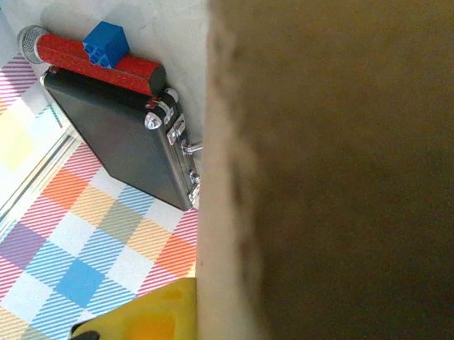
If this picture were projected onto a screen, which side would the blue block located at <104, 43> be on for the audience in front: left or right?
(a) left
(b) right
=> a
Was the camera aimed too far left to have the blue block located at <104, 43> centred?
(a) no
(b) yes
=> a
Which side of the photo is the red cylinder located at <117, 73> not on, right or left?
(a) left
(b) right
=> b
